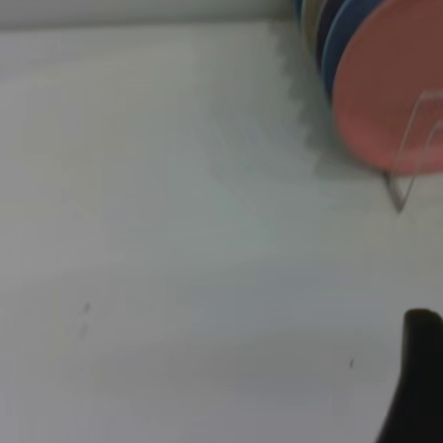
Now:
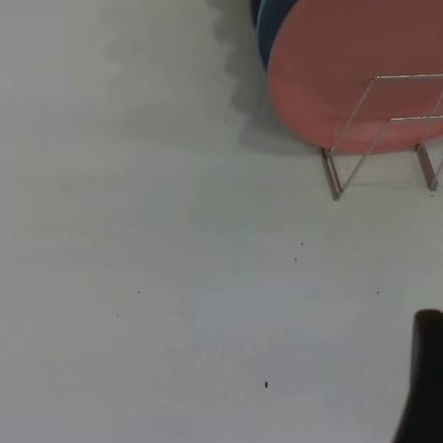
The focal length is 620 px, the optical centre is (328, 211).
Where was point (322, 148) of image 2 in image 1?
[384, 172]
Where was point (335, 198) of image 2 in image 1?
[398, 212]
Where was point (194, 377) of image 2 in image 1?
[290, 353]
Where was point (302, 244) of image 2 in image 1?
[373, 246]
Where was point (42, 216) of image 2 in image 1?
[161, 237]
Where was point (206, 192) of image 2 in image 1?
[289, 211]
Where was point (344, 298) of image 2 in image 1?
[414, 287]
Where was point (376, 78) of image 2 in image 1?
[422, 102]
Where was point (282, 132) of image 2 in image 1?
[349, 162]
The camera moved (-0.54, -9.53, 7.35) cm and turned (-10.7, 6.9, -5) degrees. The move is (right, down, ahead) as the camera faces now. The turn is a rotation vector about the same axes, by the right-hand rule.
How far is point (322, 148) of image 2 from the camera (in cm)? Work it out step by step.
In image 1: (384, 172)
Lens distortion: small
Corrected for the turn = (384, 172) rotated by (10.7, -6.9, 5) degrees = (318, 55)
Disparity in y = 55 − 148 = -93 px
Pixels from centre = 55 − 211 = -156 px
Depth = (focal length × move down − pixels from centre × move ahead) ÷ disparity = (620 × (-9.53) − (-156) × 7.35) ÷ (-93) = (-5908.6 − (-1146.6)) ÷ (-93) = -4762 ÷ (-93) = 51.2 cm
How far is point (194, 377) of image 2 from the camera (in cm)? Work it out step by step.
In image 1: (290, 353)
Lens distortion: small
Corrected for the turn = (290, 353) rotated by (10.7, -6.9, 5) degrees = (209, 229)
Disparity in y = 229 − 377 = -148 px
Pixels from centre = 229 − 211 = 18 px
Depth = (focal length × move down − pixels from centre × move ahead) ÷ disparity = (620 × (-9.53) − 18 × 7.35) ÷ (-148) = (-5908.6 − 132.3) ÷ (-148) = -6040.9 ÷ (-148) = 40.8 cm
